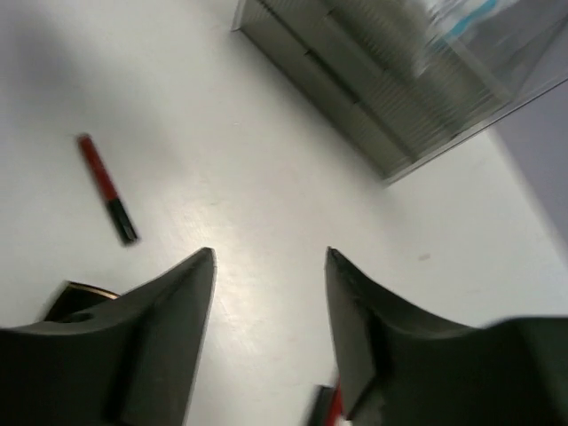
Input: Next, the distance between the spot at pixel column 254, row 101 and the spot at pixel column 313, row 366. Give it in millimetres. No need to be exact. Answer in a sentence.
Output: The real-world distance between the spot at pixel column 254, row 101 and the spot at pixel column 313, row 366 is approximately 270 mm.
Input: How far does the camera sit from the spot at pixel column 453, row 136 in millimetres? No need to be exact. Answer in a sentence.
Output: The depth at the spot at pixel column 453, row 136 is 303 mm.
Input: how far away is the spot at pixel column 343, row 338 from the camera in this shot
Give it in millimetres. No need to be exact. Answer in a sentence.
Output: The spot at pixel column 343, row 338 has a depth from the camera of 112 mm.
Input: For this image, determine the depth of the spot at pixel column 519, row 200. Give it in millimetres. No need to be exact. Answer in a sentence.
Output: From the lens, the spot at pixel column 519, row 200 is about 456 mm away.
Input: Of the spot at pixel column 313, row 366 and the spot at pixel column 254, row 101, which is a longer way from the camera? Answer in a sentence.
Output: Measured from the camera, the farther of the spot at pixel column 313, row 366 and the spot at pixel column 254, row 101 is the spot at pixel column 254, row 101.
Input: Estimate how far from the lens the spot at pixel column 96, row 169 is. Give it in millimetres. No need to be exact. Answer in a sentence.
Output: In this image, the depth of the spot at pixel column 96, row 169 is roughly 292 mm.
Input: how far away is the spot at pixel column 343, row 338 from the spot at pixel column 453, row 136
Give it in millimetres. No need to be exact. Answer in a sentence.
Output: In the real scene, the spot at pixel column 453, row 136 and the spot at pixel column 343, row 338 are separated by 256 mm, point to point.
